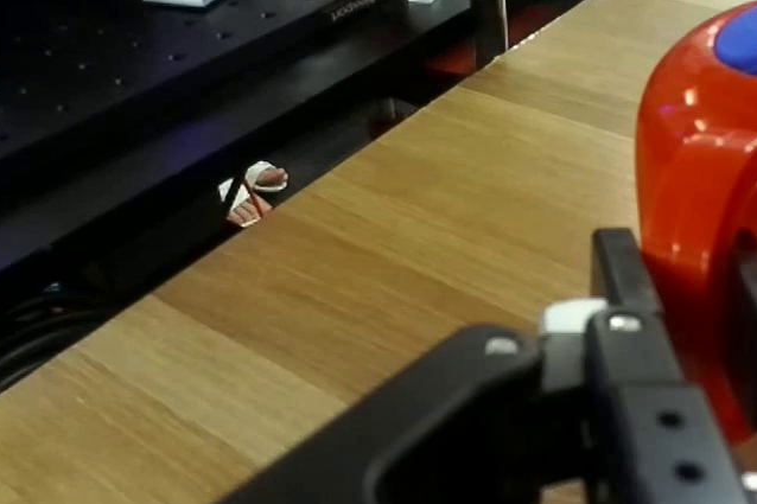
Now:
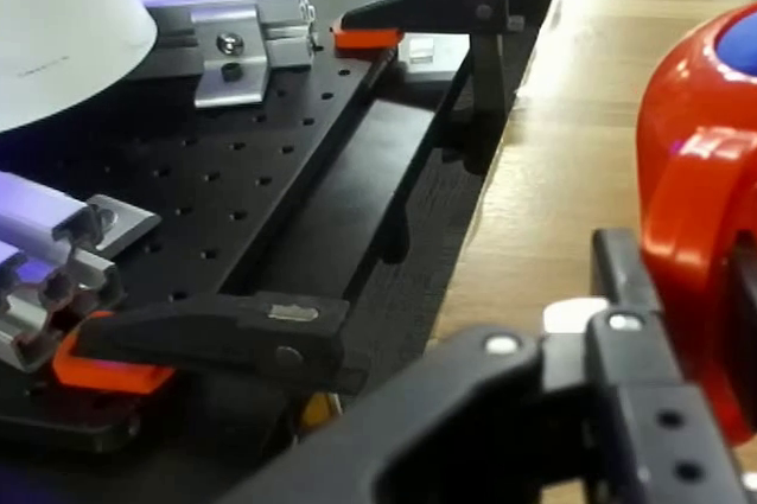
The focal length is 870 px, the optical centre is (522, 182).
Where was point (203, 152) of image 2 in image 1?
[105, 42]
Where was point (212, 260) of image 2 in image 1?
[0, 142]
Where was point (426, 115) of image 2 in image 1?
[373, 58]
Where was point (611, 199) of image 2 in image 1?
[487, 196]
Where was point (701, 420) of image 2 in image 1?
on the gripper
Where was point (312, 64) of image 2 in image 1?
out of view
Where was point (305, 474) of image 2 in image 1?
on the gripper
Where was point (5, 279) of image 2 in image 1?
out of view
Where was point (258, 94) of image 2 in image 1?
out of view
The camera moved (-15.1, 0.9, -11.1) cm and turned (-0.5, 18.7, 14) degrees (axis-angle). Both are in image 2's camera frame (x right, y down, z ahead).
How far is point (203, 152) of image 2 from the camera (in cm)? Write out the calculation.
Same point in image 1: (105, 42)
Lens distortion: small
Corrected for the turn = (105, 42) rotated by (0.5, -18.7, -14) degrees = (-357, 170)
Parallax in x = -357 - 203 = -560 px
Pixels from centre = -357 - 522 = -879 px
Depth = (focal length * move right - pixels from centre * move ahead) / parallax = (870 * (-15.1) - (-879) * (-11.1)) / (-560) = (-13137 - 9756.9) / (-560) = -22893.9 / (-560) = 40.9 cm
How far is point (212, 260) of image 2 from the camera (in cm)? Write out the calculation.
Same point in image 1: (0, 142)
Lens distortion: small
Corrected for the turn = (0, 142) rotated by (0.5, -18.7, -14) degrees = (-492, 331)
Parallax in x = -492 - 212 = -704 px
Pixels from centre = -492 - 522 = -1014 px
Depth = (focal length * move right - pixels from centre * move ahead) / parallax = (870 * (-15.1) - (-1014) * (-11.1)) / (-704) = (-13137 - 11255.4) / (-704) = -24392.4 / (-704) = 34.6 cm
